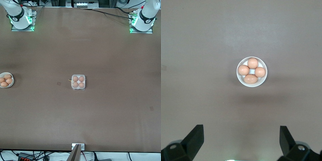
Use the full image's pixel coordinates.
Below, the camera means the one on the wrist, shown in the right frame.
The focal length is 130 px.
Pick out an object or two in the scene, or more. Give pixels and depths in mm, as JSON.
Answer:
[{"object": "bowl", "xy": [252, 84], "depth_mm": 520}]

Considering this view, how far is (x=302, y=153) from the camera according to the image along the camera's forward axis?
0.309ft

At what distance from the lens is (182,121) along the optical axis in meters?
0.638

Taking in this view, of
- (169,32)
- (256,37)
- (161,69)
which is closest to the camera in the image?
(256,37)

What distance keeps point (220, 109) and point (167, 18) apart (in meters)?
0.437

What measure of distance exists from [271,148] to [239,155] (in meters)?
0.160

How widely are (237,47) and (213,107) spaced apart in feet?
0.947

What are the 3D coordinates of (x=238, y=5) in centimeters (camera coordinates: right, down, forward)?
(-1.1, -28.9, 50.3)

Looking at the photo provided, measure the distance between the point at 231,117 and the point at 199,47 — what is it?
0.339 meters

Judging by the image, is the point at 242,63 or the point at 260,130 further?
the point at 260,130

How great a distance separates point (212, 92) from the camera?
1.937 feet

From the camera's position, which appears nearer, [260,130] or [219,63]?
[219,63]

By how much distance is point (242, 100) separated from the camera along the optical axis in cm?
58.1

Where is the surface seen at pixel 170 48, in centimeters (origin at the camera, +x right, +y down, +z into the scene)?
(-30.1, -13.7, 57.1)

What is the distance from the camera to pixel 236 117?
1.974 ft

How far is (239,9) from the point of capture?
505 millimetres

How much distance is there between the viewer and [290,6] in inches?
18.90

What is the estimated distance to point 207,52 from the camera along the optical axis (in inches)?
21.87
